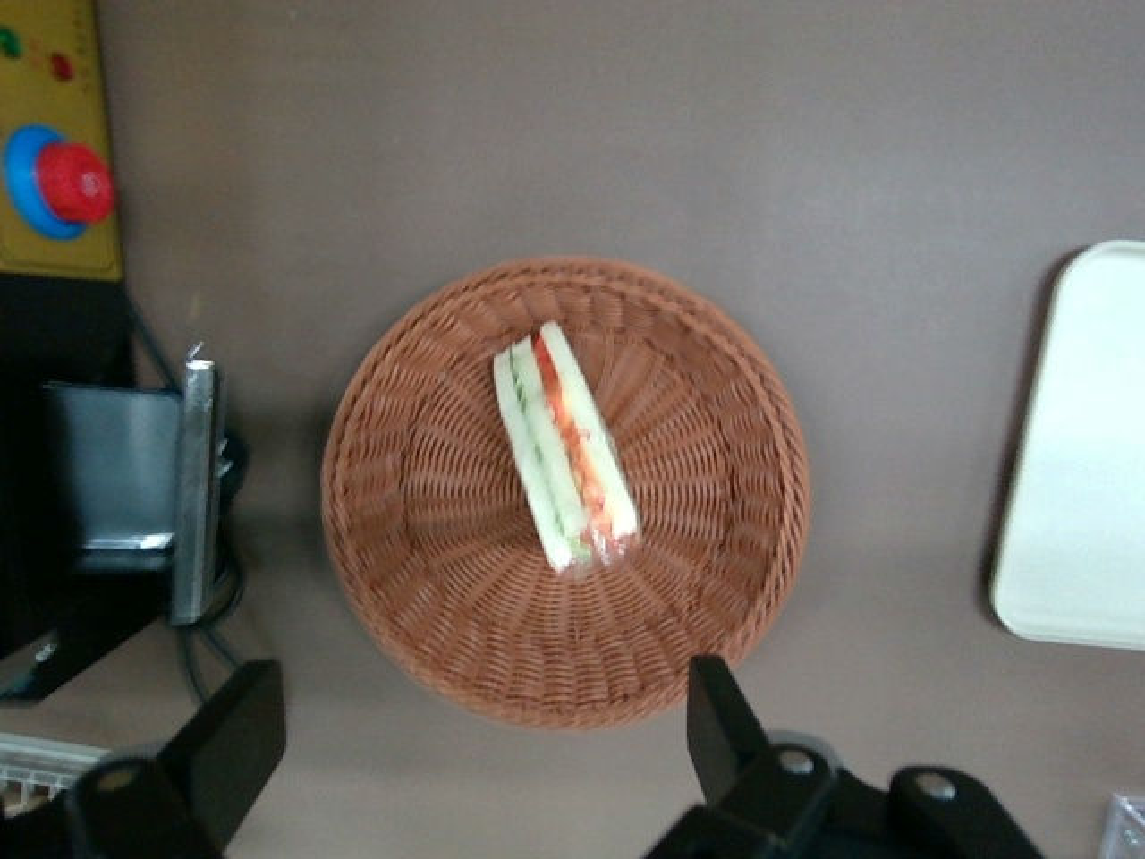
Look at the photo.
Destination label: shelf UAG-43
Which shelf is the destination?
The destination is shelf UAG-43.
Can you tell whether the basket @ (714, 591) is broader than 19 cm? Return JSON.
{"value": true}
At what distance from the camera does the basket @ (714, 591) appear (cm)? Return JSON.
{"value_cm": 45.7}
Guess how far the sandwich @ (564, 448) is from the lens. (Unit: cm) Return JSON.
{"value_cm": 37.3}
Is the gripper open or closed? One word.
Open
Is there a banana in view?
No, there isn't one.
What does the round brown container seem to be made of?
Woven wicker or rattan
